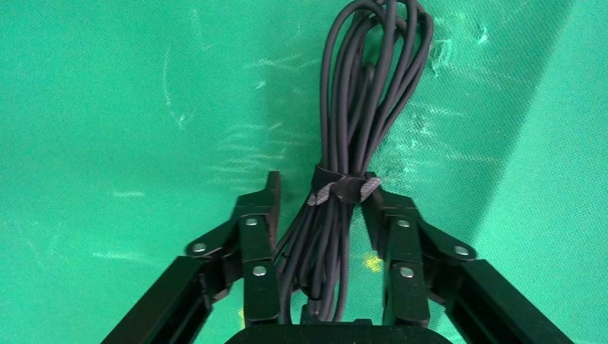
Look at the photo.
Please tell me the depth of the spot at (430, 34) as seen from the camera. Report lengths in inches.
5.6 inches.
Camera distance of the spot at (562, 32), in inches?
5.8 inches.
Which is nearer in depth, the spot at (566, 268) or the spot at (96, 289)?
The spot at (566, 268).
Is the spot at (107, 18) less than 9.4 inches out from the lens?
Yes.
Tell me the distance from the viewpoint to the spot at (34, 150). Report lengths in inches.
7.1 inches.
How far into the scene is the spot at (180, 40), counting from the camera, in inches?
6.3 inches.
